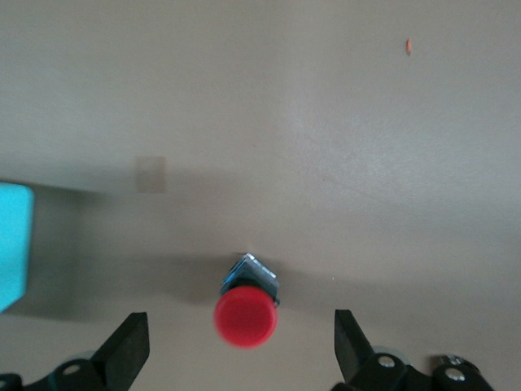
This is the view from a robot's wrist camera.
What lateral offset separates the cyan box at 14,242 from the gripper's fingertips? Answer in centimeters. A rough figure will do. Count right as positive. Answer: -17
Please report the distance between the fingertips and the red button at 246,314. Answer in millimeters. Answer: 26
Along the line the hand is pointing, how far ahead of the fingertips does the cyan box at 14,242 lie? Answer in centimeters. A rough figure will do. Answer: 7
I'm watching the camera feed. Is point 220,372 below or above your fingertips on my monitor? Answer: below
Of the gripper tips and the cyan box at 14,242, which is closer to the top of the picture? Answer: the cyan box at 14,242
